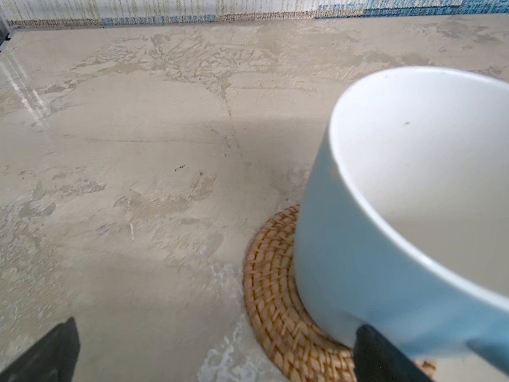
* **in-plane offset from the gripper's centerline to the brown wooden coaster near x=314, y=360:** 0.05 metres right, 0.05 metres down
